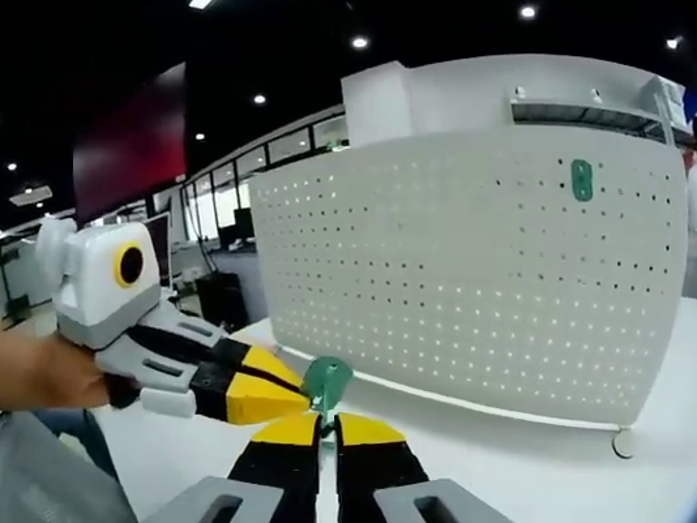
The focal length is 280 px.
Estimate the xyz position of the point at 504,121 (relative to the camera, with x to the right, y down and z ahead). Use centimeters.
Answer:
(148.6, -134.6, 206.8)

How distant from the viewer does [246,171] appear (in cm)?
490.6

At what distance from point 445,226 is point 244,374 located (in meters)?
0.271

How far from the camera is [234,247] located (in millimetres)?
2662

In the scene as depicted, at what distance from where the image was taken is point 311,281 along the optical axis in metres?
0.471

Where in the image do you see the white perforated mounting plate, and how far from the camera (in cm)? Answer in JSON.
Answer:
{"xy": [467, 277], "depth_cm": 31.2}

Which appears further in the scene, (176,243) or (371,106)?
(176,243)

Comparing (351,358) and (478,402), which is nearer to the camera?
(478,402)

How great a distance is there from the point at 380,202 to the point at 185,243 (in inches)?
224.67

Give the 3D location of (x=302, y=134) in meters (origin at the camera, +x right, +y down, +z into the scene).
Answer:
(-0.691, -2.009, 3.988)

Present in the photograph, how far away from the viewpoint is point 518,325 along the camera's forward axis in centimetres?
28.1

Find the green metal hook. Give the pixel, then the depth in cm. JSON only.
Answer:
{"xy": [328, 385], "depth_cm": 13.7}

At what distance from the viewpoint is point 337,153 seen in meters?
0.380

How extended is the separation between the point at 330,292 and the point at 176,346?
12.36 inches

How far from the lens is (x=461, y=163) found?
28.6cm

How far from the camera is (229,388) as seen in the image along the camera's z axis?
12.4 centimetres

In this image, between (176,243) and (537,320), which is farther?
(176,243)

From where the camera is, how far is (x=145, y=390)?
103mm

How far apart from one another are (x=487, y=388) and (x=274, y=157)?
4796 mm
